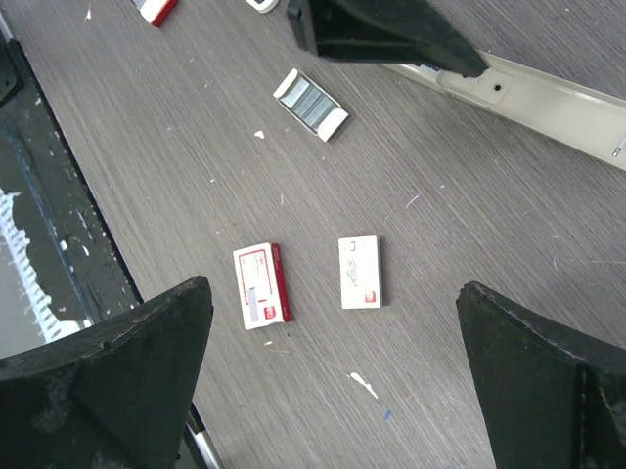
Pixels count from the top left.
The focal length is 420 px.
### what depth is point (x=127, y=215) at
About 17.4 in.

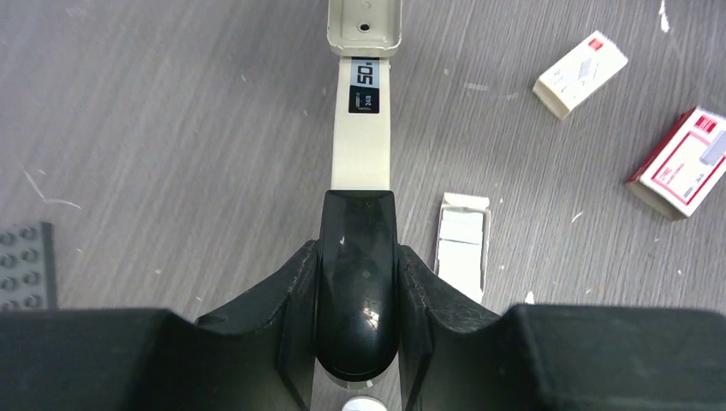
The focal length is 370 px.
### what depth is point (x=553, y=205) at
About 9.8 in.

